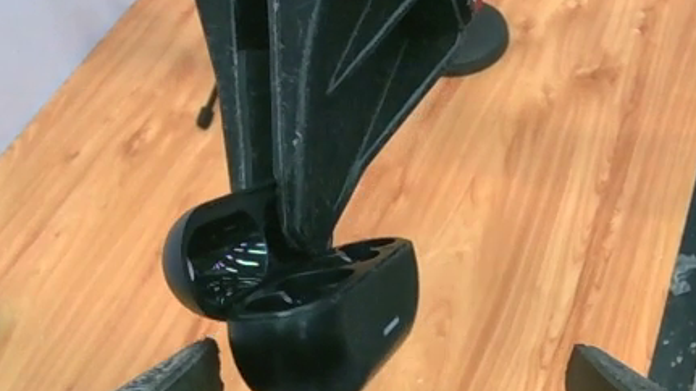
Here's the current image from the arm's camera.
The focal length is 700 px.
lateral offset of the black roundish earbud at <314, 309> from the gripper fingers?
I'd say 1.4 cm to the left.
